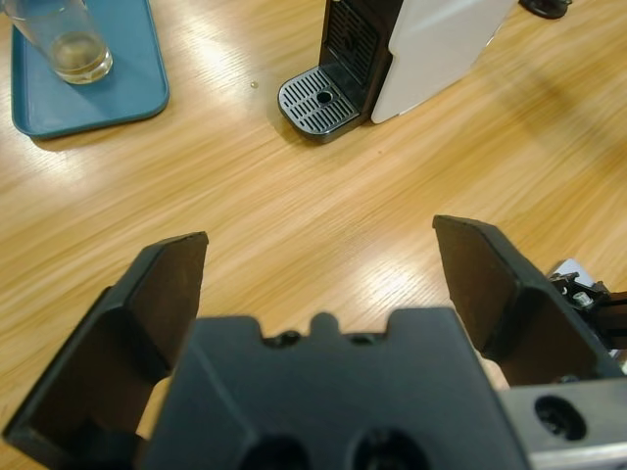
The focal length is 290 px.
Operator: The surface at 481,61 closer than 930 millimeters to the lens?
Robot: yes
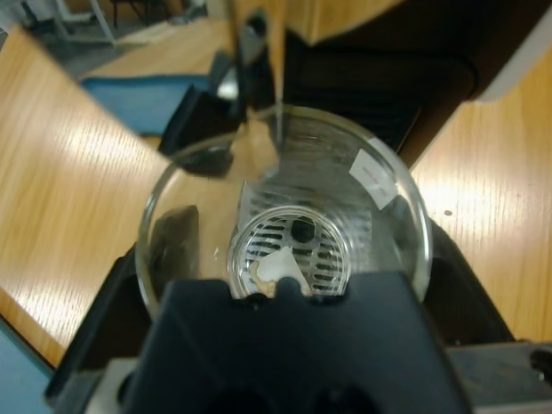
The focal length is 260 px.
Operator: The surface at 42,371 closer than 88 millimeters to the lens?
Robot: no
